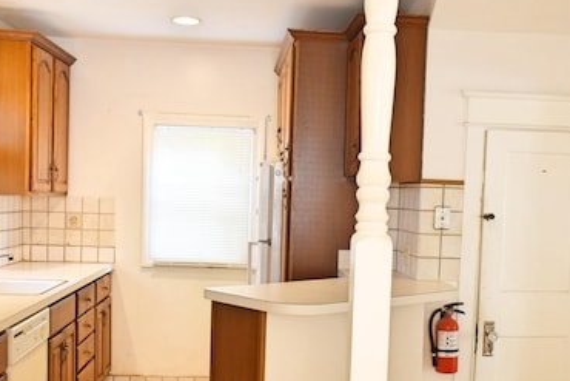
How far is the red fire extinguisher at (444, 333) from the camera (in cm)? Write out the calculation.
Endpoints: (448, 303), (440, 373)
Physical span: about 33.0 cm
Span in pixels = sqrt((448 - 440)^2 + (373 - 303)^2) = 70 px
Focal length: about 720 px
Depth = focal length * physical span / span in pixels = 720 * 33.0 / 70 = 339.4 cm
